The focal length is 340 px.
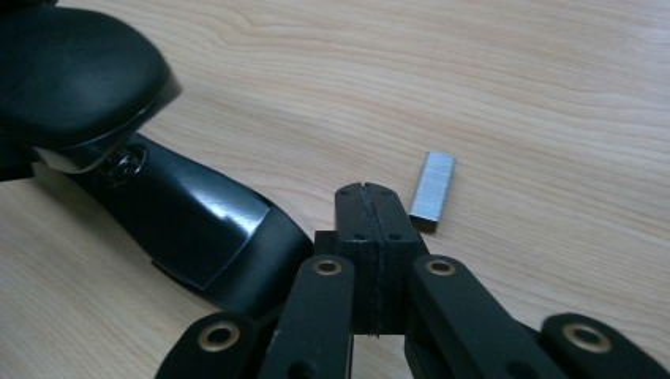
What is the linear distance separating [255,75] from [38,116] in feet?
0.550

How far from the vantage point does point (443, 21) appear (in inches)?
8.73

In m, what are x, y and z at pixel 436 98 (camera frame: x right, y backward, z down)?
(0.056, -0.187, -0.049)

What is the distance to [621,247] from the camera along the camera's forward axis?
0.437 ft

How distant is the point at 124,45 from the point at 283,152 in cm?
11.4

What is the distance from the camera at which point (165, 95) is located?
7.1cm

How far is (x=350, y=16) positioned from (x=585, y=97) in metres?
0.153

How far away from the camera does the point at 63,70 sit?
0.065 m

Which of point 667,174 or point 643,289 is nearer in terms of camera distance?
point 643,289

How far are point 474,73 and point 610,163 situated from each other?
0.265 feet

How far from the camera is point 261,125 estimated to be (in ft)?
0.636

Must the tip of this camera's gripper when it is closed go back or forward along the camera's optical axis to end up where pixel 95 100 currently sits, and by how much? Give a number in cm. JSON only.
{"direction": "back", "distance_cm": 4.9}

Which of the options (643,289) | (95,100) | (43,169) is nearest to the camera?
(95,100)

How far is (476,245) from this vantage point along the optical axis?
0.141 metres

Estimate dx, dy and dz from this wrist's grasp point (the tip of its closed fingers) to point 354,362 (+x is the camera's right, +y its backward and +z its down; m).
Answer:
(-0.001, -0.012, 0.056)

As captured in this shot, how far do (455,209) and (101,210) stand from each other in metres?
0.176

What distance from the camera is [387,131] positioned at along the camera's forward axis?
0.588 feet

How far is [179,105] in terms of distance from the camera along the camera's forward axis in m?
0.213

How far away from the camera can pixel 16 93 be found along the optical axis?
0.207 ft

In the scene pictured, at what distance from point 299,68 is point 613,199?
177 millimetres

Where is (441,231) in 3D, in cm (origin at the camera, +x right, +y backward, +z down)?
(4.6, -14.6, 1.8)

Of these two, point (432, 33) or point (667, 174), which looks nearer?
point (667, 174)

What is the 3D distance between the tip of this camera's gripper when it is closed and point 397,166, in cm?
6.1

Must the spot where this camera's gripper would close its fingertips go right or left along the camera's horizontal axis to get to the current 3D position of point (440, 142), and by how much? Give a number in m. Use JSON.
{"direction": "right", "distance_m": 0.044}

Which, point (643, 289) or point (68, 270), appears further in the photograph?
point (68, 270)

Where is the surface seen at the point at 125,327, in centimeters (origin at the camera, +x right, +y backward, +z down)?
(-8.7, -14.3, 5.8)

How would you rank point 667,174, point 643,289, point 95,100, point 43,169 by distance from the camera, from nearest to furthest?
point 95,100
point 643,289
point 667,174
point 43,169
